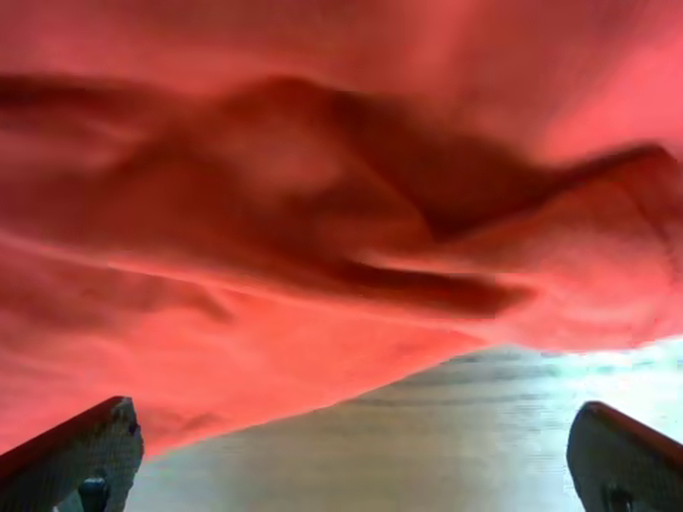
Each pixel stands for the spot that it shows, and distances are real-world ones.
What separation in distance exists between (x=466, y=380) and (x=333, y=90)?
0.115 meters

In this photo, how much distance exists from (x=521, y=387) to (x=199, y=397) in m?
0.124

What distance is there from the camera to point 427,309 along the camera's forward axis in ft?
0.451

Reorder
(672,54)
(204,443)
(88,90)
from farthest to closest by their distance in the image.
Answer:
(204,443), (88,90), (672,54)

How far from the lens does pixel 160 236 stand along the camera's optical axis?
147 mm

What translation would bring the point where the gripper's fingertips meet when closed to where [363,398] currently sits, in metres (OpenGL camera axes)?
(0.006, -0.023, -0.089)

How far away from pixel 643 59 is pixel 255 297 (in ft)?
0.411

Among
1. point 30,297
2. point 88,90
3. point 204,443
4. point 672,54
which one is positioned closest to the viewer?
point 672,54

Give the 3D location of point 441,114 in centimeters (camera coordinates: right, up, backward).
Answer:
(2.9, 4.0, -13.0)

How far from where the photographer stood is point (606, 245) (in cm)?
12.1

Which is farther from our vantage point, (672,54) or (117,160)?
(117,160)

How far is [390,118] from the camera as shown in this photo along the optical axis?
0.436 feet

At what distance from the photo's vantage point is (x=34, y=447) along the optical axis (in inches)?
2.78

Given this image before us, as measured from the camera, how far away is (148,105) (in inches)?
5.53

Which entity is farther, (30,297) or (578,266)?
(30,297)

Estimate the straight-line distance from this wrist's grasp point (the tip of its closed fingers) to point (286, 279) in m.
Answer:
0.058

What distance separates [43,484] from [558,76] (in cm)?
13.6

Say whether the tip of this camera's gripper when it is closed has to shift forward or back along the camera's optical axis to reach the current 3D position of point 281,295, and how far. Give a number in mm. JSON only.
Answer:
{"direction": "forward", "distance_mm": 48}

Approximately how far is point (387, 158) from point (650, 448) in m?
0.095

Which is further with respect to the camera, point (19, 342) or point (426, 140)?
point (19, 342)

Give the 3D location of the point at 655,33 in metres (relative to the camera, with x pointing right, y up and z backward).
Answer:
(0.074, 0.052, -0.105)

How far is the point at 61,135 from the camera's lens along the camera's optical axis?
148 mm

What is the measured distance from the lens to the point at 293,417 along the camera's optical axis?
19.3 cm

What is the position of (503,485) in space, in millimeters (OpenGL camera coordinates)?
(69, -98, -194)

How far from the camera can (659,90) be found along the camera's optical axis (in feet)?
0.365

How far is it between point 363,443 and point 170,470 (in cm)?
9.5

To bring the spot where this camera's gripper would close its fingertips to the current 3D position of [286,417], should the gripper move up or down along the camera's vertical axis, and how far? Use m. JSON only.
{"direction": "down", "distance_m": 0.030}
